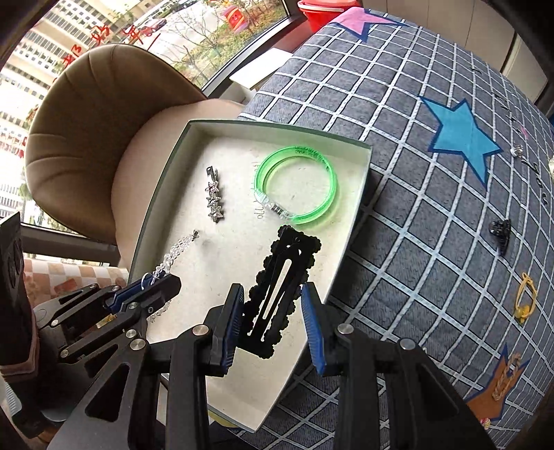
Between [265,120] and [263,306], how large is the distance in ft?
0.696

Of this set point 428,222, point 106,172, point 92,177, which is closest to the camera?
point 428,222

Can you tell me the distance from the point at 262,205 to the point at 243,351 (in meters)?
0.150

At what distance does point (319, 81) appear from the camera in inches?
8.56

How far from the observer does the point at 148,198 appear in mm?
446

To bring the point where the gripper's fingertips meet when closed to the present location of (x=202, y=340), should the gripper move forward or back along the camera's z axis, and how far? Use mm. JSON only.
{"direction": "back", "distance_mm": 60}

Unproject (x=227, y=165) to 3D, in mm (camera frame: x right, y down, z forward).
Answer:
(-50, -81, 231)

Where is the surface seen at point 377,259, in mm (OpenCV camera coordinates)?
(96, 21, 174)

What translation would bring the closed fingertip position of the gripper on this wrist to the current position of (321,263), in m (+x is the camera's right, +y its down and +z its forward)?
(0.044, -0.012, 0.057)

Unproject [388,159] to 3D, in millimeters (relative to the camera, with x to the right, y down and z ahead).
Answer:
(118, -77, 182)

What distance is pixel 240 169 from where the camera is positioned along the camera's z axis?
22.4 centimetres

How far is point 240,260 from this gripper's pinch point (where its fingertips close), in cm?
8.6

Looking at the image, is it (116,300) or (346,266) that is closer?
(116,300)

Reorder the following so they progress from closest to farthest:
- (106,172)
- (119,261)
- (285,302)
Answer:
(285,302)
(106,172)
(119,261)

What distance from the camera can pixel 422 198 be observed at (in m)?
0.166

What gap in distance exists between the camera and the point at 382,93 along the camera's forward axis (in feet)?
0.626

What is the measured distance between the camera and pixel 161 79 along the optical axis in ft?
1.267

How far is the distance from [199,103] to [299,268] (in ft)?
1.747

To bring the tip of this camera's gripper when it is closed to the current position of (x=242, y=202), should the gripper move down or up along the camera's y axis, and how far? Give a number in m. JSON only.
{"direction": "up", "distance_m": 0.071}

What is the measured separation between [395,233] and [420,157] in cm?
8.9

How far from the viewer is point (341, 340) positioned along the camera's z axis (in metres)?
0.069

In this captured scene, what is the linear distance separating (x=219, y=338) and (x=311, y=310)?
1.63 inches

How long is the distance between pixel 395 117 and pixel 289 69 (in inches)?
6.35

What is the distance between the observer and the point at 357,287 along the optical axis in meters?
0.176

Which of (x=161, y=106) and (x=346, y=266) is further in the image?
(x=161, y=106)

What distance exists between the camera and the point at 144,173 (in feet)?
1.542

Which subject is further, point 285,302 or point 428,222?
point 428,222
